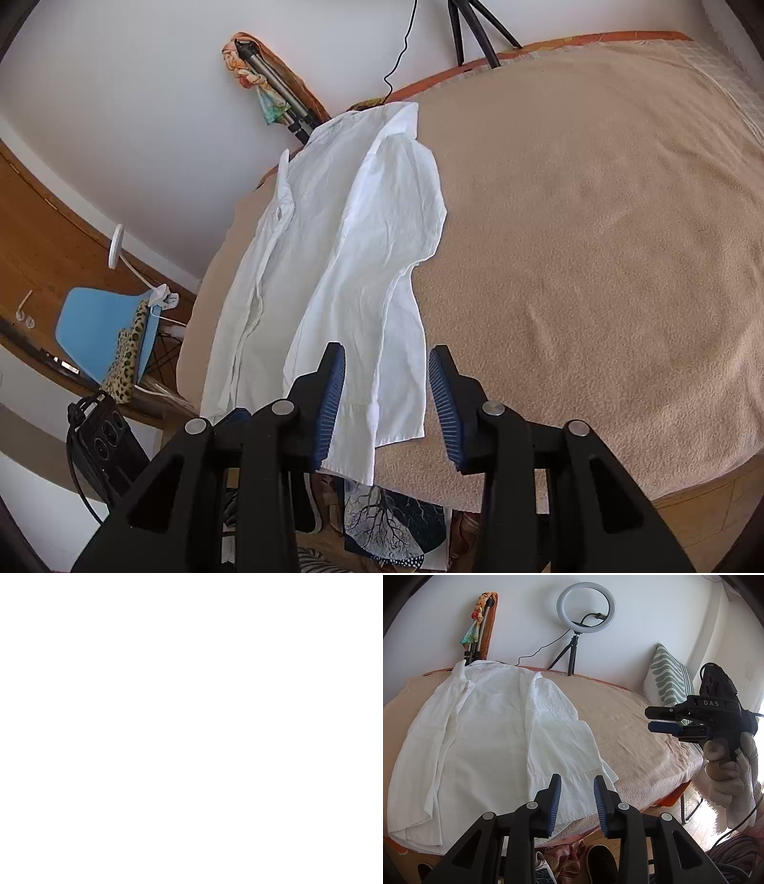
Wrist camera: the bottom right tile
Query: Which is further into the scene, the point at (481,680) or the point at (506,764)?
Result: the point at (481,680)
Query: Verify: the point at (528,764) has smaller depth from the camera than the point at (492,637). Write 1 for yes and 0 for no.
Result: 1
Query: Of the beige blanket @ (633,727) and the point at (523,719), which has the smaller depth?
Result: the point at (523,719)
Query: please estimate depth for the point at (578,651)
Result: 61.7 cm
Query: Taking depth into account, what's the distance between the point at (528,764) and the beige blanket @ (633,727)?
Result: 31.4 cm
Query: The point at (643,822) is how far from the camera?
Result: 6.4 cm
